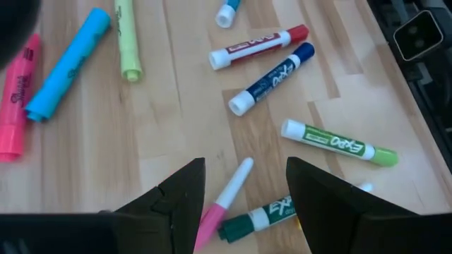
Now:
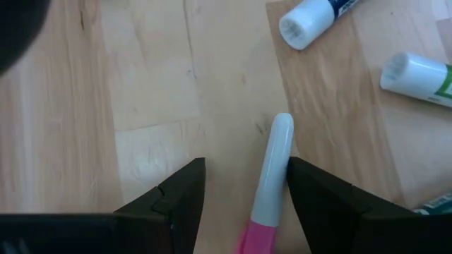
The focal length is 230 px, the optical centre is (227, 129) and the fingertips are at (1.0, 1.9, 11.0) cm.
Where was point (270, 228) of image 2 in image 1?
[224, 209]
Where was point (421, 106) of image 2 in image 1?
[300, 144]
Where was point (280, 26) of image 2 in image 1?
[229, 104]
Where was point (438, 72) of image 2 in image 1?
[301, 128]
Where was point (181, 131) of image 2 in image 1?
[176, 158]
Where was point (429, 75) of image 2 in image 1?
[297, 129]
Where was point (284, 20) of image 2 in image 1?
[230, 102]
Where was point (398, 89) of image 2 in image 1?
[287, 136]
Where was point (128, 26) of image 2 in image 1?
[146, 101]
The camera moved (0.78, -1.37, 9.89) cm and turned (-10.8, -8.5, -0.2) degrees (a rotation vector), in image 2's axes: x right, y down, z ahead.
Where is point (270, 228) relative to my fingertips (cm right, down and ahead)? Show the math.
Match in image 1: (224, 209)
Lens distortion: small
With the camera's turn undone = (224, 209) rotated by (10.8, 8.5, 0.2) degrees = (258, 163)
Shift in y = 163 − 228 = -65 px
Pixels from centre = 163 − 129 = 34 px
Depth = (focal length × move down − pixels from centre × move ahead) / shift = (230 × (-1.37) − 34 × 9.89) / (-65) = (-315.1 − 336.26) / (-65) = -651.36 / (-65) = 10.0 cm
Right of the camera = (x − centre x) × depth / focal length = (270 − 227) × 10.0 / 230 = 1.9 cm
Down from the camera = (y − centre y) × depth / focal length = (228 − 129) × 10.0 / 230 = 4.3 cm
Offset = (right, down, depth) − fingertips = (1.9, 4.3, 10.0) − (1.0, 1.9, 11.0) = (0.9, 2.4, -1.0) cm
Between the fingers? no
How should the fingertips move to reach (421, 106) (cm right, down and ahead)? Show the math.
Match in image 1: (300, 144)
Lens distortion: small
With the camera's turn undone = (300, 144) rotated by (10.8, 8.5, 0.2) degrees = (340, 100)
Shift in x = 340 − 421 = -81 px
Pixels from centre = 340 − 227 = 113 px
Depth = (focal length × move right − pixels from centre × move ahead) / shift = (230 × 0.78 − 113 × 9.89) / (-81) = (179.4 − 1117.57) / (-81) = -938.17 / (-81) = 11.6 cm
Right of the camera ≈ 10.0 cm
Down from the camera ≈ -1.2 cm
Offset = (right, down, depth) − fingertips = (10.0, -1.2, 11.6) − (1.0, 1.9, 11.0) = (9.0, -3.1, 0.6) cm
Between the fingers? no
